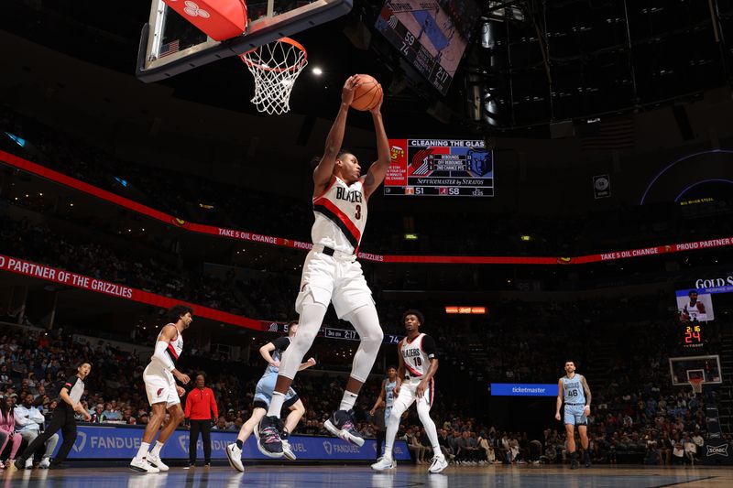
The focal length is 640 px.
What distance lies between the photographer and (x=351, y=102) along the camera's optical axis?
16.4ft

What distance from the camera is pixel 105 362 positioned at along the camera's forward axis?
832 inches

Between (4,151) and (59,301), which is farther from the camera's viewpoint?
(59,301)

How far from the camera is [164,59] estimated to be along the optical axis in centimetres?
782

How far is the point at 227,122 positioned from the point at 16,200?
32.8ft

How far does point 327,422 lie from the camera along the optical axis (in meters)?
5.02

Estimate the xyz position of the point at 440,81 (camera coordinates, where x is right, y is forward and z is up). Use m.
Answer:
(1.98, 17.09, 4.36)

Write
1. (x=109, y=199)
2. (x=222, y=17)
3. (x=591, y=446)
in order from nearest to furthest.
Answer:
(x=222, y=17) → (x=591, y=446) → (x=109, y=199)

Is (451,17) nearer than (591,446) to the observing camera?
Yes

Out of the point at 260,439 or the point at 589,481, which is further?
the point at 589,481

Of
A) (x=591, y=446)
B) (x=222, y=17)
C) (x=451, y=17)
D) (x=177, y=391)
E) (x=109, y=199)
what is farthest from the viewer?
(x=109, y=199)

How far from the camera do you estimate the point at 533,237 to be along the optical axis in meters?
36.1

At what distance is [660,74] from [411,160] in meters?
10.3

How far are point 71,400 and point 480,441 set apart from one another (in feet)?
48.6

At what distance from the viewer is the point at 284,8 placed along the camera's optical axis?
716 cm

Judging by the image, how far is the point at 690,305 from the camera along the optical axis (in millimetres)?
26750

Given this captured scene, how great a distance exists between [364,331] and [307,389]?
72.2ft

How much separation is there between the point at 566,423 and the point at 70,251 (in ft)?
62.5

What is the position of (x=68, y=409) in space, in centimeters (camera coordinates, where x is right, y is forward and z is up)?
(-434, 926, -241)

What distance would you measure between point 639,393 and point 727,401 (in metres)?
3.11

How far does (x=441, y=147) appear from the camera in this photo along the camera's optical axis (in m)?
25.8

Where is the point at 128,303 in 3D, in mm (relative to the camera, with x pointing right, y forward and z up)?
(-9658, 25844, -2419)

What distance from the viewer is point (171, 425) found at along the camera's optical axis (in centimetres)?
850
